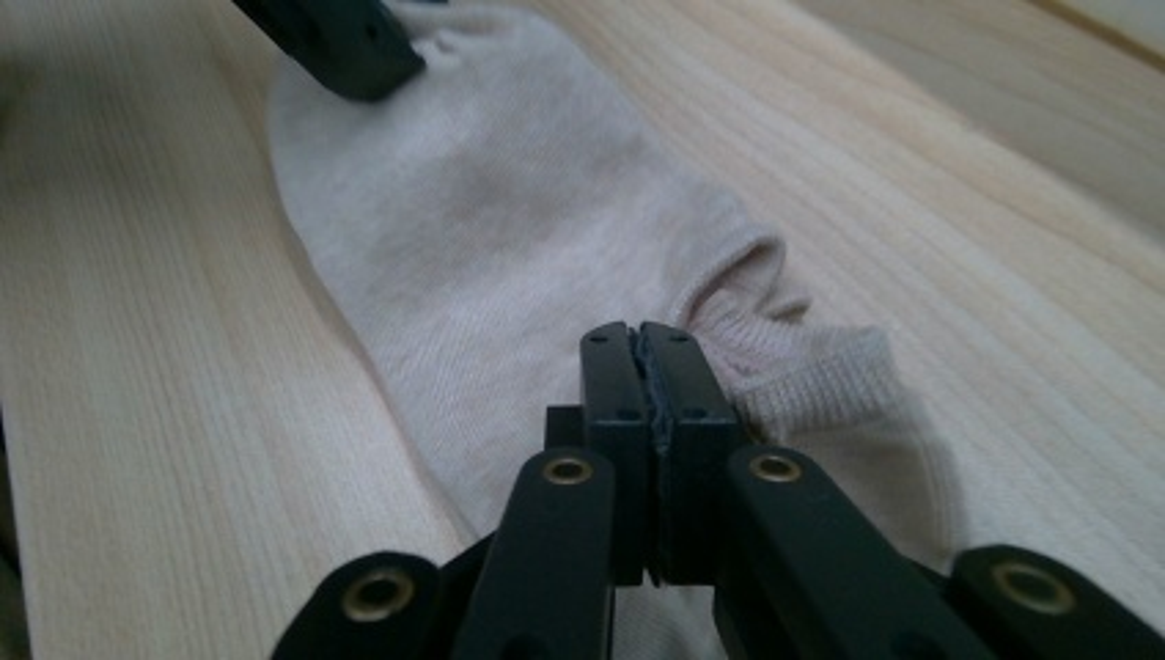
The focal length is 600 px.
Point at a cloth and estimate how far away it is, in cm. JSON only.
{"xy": [506, 224], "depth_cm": 13.0}
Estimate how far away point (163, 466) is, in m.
0.135
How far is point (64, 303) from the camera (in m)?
0.160
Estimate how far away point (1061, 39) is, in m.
0.150
